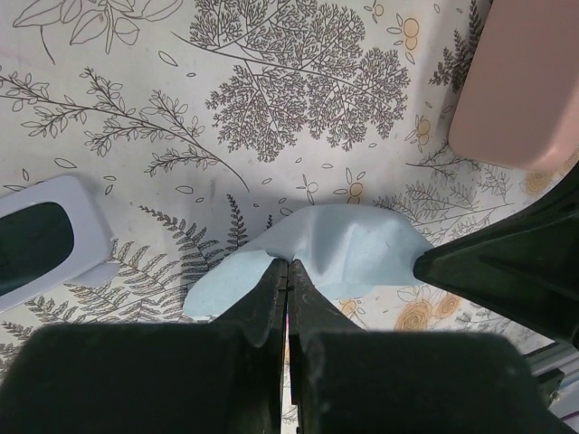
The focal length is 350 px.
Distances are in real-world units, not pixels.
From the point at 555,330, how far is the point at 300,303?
15.2cm

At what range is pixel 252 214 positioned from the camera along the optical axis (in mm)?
197

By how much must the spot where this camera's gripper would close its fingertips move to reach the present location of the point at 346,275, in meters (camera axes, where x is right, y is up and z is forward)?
(0.031, -0.009, 0.036)

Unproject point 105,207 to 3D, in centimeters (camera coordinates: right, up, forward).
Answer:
(-8.6, 0.6, 16.2)

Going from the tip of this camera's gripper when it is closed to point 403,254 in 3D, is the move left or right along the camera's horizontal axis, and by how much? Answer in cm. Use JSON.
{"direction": "right", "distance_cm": 6.4}

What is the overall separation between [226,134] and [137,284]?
0.090m

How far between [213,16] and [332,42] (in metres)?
0.061

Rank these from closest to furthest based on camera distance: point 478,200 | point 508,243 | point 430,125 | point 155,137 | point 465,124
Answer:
point 155,137 < point 508,243 < point 465,124 < point 430,125 < point 478,200

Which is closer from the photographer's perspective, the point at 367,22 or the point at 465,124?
the point at 367,22

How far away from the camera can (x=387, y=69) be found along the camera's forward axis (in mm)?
200

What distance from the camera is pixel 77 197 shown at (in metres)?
0.144

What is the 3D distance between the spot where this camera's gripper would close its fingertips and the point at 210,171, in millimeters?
65

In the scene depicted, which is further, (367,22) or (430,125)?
(430,125)

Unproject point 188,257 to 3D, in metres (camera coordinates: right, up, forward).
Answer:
(-0.055, -0.020, 0.189)

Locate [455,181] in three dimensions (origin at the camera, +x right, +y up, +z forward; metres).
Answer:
(0.122, 0.029, 0.259)

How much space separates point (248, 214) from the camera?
0.641ft

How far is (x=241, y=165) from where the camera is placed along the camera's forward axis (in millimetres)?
183

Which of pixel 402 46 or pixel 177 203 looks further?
pixel 402 46

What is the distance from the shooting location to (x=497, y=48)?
0.624ft

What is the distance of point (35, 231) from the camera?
0.449 feet

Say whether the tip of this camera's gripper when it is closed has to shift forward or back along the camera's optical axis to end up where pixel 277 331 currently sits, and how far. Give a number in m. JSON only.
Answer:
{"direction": "back", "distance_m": 0.072}

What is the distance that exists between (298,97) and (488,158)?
0.108m

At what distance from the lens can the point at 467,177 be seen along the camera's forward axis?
0.867 ft

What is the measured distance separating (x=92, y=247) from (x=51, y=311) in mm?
60

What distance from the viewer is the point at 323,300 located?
0.320 feet

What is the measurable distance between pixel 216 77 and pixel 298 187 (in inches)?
2.89

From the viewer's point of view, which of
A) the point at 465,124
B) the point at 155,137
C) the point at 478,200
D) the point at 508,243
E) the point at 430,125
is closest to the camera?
the point at 155,137
